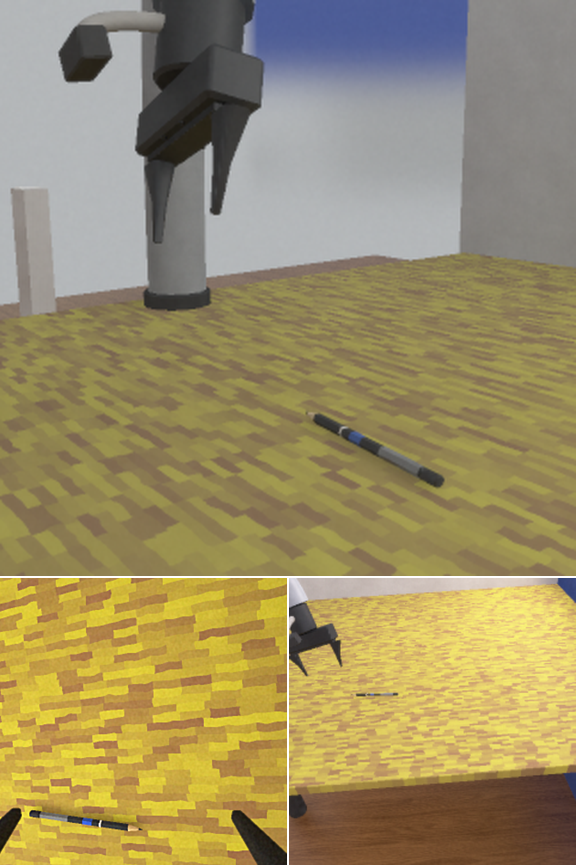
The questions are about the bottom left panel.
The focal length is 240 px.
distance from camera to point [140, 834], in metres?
0.275m

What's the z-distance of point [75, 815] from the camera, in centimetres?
29.2cm

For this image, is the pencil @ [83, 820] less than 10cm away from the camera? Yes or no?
no

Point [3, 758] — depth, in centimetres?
31.1cm

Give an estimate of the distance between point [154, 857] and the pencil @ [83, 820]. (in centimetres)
9.2cm

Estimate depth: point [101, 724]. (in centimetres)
27.7cm

